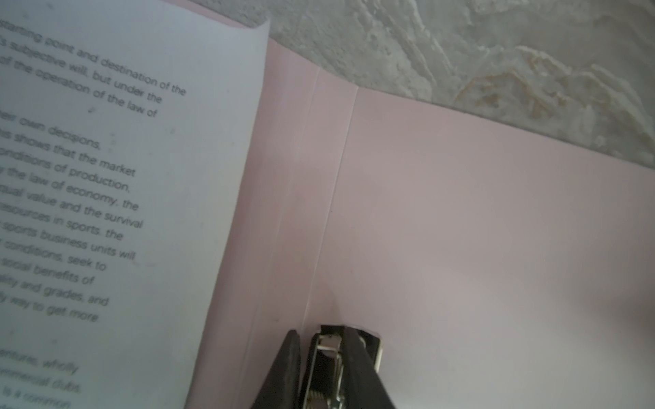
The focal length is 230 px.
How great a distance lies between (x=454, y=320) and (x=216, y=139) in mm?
132

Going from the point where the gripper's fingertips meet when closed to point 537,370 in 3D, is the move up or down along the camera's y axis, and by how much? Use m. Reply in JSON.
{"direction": "down", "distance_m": 0.022}

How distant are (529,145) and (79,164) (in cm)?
21.1

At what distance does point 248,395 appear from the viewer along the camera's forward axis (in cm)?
9.1

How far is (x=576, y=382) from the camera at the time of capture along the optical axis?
0.12 meters

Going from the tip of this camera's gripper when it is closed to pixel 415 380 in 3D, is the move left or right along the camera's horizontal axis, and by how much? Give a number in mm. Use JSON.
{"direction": "right", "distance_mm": 43}

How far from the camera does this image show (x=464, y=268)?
0.362 feet

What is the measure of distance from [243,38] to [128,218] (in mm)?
87

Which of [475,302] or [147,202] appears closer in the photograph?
[147,202]

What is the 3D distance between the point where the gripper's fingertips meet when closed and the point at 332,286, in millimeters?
22

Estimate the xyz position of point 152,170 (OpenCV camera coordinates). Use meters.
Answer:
(-0.067, -0.015, 0.091)

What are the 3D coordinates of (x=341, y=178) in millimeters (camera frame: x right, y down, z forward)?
(10, -14, 105)

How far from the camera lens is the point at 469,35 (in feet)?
0.42

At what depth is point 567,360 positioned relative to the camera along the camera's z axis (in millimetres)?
115

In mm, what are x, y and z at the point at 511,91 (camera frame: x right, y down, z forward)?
(108, -63, 129)

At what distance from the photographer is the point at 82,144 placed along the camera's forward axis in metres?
0.09

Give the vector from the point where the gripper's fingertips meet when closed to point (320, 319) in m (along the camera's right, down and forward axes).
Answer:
(0.001, -0.008, 0.003)

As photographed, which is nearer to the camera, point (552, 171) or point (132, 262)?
point (132, 262)

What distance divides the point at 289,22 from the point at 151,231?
0.11 m

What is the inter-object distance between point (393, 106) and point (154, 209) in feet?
0.38

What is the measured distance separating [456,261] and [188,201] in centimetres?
12.3

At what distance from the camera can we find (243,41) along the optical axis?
0.10 metres

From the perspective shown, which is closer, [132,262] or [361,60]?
[132,262]

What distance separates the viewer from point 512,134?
0.410ft

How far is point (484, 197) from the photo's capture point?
0.12m
